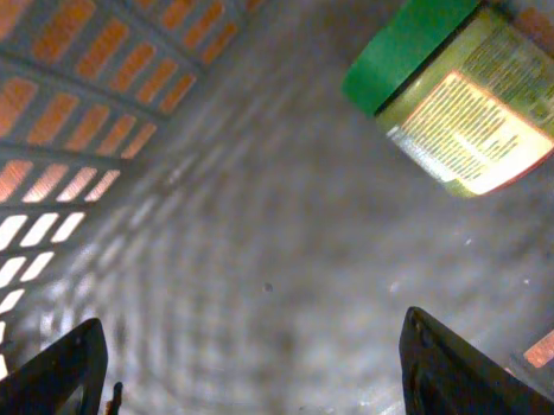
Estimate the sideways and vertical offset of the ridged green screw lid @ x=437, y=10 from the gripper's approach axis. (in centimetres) right by 7.7 centimetres / up by 7.4 centimetres
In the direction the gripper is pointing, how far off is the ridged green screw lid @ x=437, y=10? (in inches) about 3.9 inches
